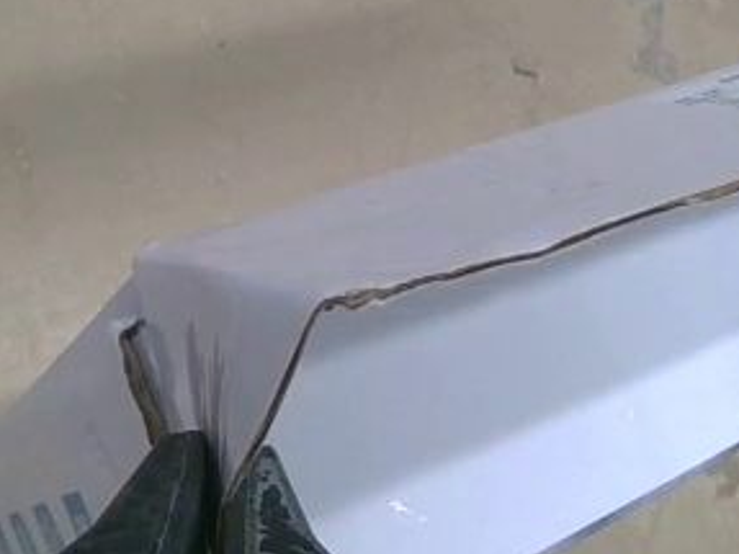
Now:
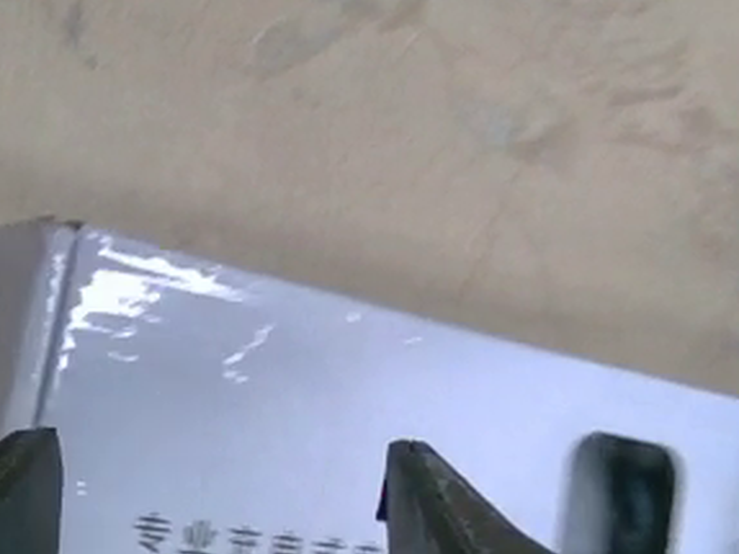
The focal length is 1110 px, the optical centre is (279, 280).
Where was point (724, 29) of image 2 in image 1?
out of view
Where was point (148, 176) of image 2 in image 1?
out of view
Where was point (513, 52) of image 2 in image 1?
out of view
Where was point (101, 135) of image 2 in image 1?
out of view
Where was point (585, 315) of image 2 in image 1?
out of view
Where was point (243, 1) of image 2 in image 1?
out of view
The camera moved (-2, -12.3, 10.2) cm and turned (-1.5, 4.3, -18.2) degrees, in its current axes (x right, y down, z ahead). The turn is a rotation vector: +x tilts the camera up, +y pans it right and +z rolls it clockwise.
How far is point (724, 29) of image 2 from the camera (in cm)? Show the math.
Same point in image 1: out of view, so can't triangulate
Estimated depth ≈ 41.8 cm
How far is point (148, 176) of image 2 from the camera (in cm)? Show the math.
Same point in image 1: out of view, so can't triangulate
Estimated depth ≈ 29.2 cm
